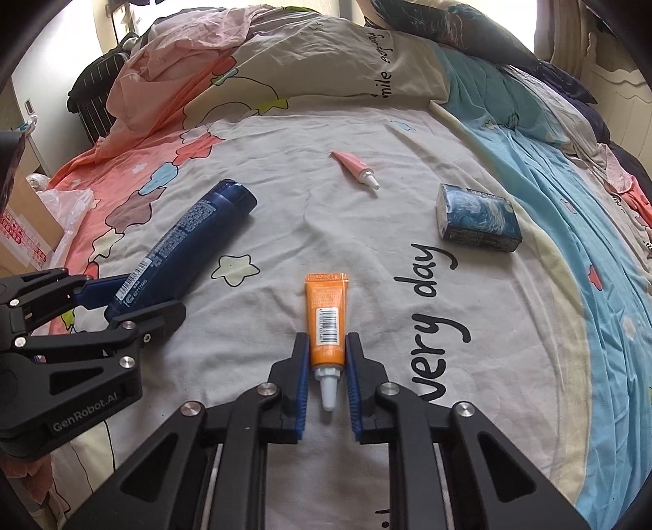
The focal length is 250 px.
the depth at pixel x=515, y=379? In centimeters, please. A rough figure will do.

11 cm

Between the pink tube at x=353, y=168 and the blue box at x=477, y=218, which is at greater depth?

the pink tube

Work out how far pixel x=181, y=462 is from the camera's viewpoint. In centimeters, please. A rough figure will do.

4 cm

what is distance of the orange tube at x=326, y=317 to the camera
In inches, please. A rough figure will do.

5 in

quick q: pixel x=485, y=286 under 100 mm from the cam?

no

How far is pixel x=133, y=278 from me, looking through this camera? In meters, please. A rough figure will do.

0.12 m

